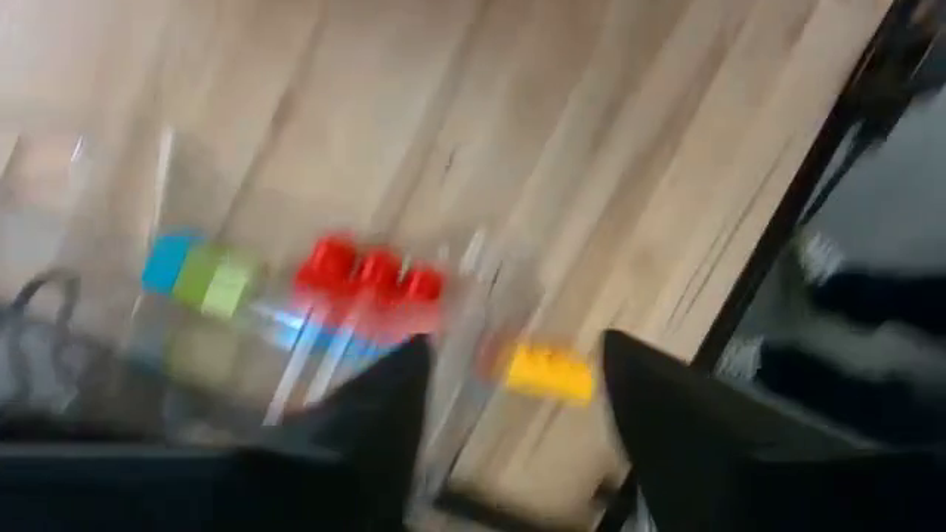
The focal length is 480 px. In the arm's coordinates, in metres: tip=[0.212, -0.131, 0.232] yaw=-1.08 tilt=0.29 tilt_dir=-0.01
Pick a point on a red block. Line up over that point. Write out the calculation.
Red block: at (371, 277)
Going straight down, the gripper lands at: (445, 266)
Error right in the picture ≈ -0.053 m
Error up in the picture ≈ -0.007 m
Picture right, in the arm's axes = (cos(yaw), sin(yaw)) = (cos(-1.08), sin(-1.08)) = (0.471, -0.882)
Picture up, in the arm's axes = (-sin(yaw), cos(yaw)) = (0.882, 0.471)
Move = error right · picture right + error up · picture up = -0.053 · (0.471, -0.882) + (-0.007) · (0.882, 0.471) = (-0.031, 0.043) m
Goal = tip + move = (0.212, -0.131) + (-0.031, 0.043) = (0.181, -0.088) m
Length of the move = √((-0.031)² + 0.043²) = 0.053 m
Lined up already (within 0.02 m)? 0.053 ≥ 0.02, so no
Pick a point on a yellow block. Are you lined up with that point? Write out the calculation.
Yellow block: at (547, 374)
Going straight down, the gripper lands at: (445, 266)
Error right in the picture ≈ 0.071 m
Error up in the picture ≈ -0.079 m
Picture right, in the arm's axes = (cos(yaw), sin(yaw)) = (cos(-1.08), sin(-1.08)) = (0.471, -0.882)
Picture up, in the arm's axes = (-sin(yaw), cos(yaw)) = (0.882, 0.471)
Move = error right · picture right + error up · picture up = 0.071 · (0.471, -0.882) + (-0.079) · (0.882, 0.471) = (-0.036, -0.100) m
Goal = tip + move = (0.212, -0.131) + (-0.036, -0.100) = (0.176, -0.231) m
Length of the move = √((-0.036)² + (-0.100)²) = 0.106 m
Lined up (within 0.02 m)? 0.106 ≥ 0.02, so no
